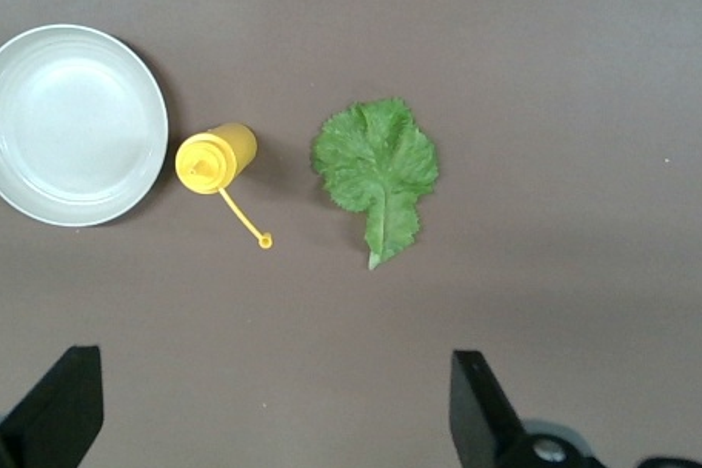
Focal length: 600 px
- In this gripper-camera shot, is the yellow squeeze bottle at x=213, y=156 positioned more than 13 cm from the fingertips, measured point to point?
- yep
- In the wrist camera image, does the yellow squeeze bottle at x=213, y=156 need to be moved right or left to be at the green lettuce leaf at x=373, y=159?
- right
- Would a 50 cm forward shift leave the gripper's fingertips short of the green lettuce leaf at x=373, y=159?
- nope
